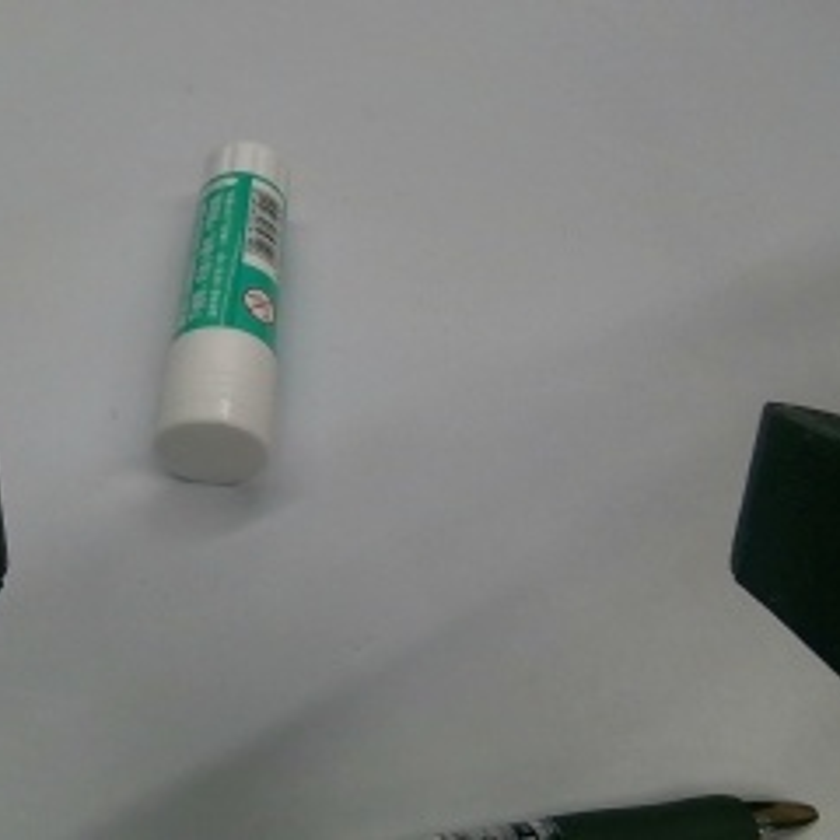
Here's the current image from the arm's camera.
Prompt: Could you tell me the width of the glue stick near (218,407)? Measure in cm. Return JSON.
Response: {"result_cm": 2.1}

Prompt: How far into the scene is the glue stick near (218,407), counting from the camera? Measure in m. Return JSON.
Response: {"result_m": 0.158}

